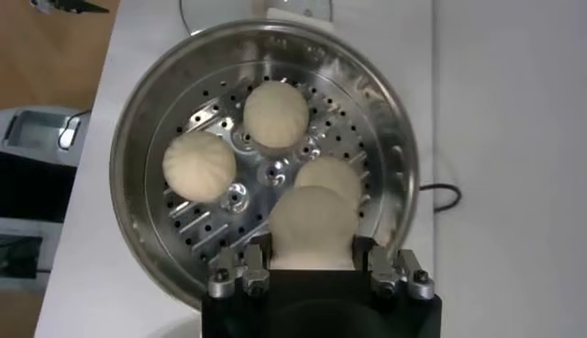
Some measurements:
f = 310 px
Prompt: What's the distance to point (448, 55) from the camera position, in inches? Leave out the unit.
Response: 24.0

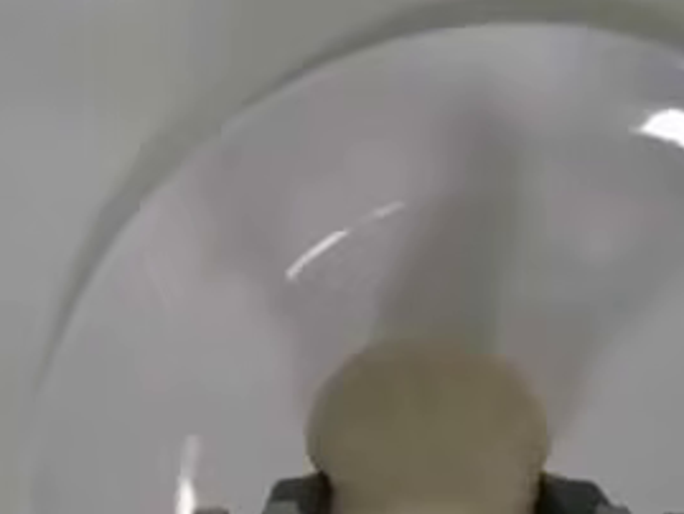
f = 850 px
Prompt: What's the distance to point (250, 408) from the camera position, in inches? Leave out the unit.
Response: 11.0

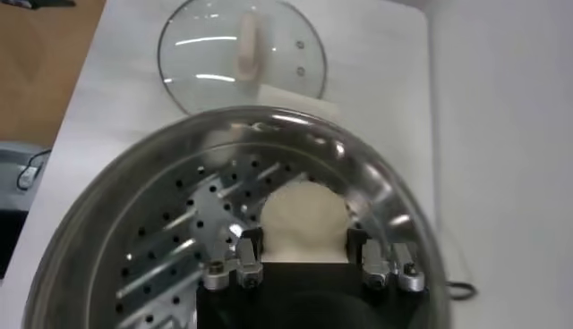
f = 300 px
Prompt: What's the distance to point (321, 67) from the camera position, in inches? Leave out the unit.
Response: 21.1

